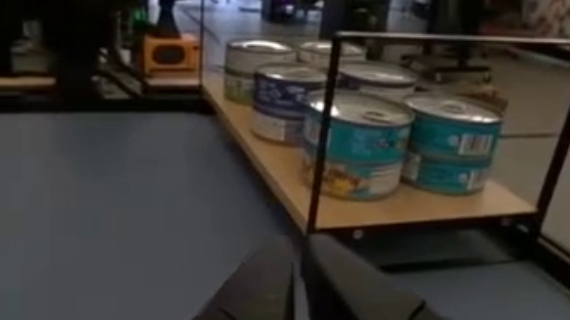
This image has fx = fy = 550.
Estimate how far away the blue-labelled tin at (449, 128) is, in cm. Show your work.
Actual size: about 6.7 cm
Edges: (414, 122), (497, 137)
Size in pixels = sqrt((497 - 414)^2 + (137 - 122)^2) = 84 px
Depth = focal length * actual size / size in pixels = 550 * 6.7 / 84 = 43.9 cm
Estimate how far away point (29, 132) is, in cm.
63.1
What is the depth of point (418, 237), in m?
0.464
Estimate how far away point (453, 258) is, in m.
0.443
